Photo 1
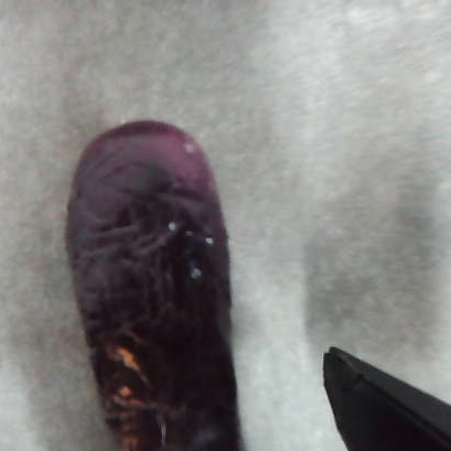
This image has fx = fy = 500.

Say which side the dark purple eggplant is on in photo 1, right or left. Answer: Left.
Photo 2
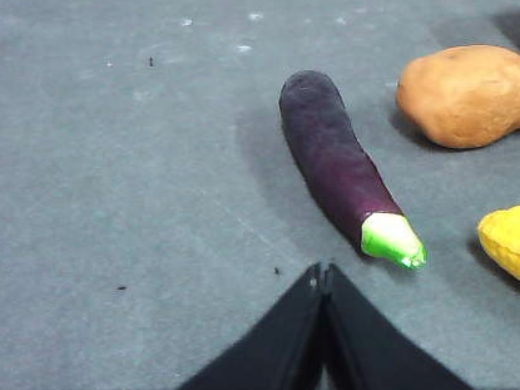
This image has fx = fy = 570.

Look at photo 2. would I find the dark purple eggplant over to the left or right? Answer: Right.
